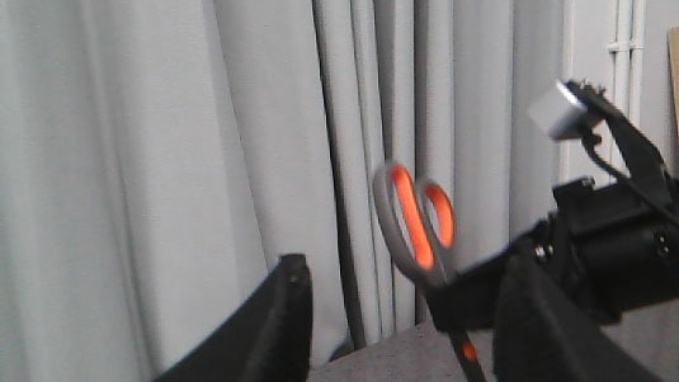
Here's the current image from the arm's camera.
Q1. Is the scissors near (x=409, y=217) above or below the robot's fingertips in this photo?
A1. above

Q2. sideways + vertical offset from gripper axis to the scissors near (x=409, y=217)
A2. right by 5 mm, down by 99 mm

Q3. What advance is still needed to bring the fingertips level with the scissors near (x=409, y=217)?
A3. 207 mm

